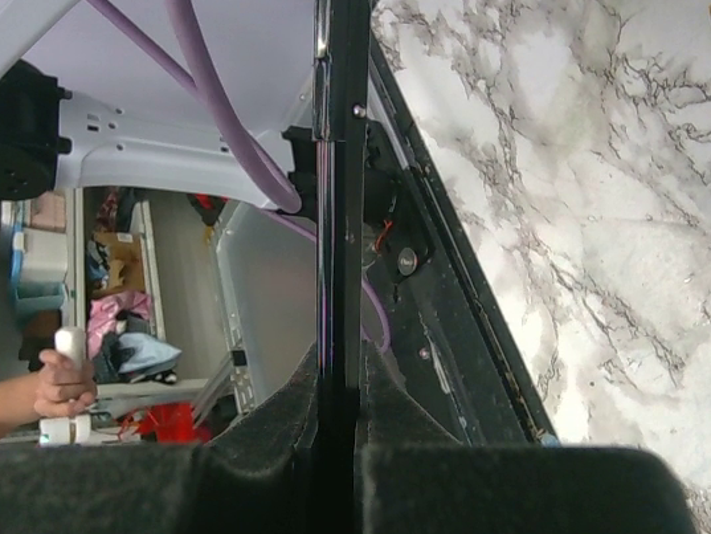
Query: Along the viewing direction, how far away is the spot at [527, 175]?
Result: 45.1 centimeters.
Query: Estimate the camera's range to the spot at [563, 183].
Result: 42.1 centimeters.
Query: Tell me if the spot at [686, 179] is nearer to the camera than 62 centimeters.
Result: Yes.
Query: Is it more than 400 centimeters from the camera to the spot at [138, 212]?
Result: No.
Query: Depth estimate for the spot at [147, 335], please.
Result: 205.9 centimeters.
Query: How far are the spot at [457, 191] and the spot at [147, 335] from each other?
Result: 182.4 centimeters.
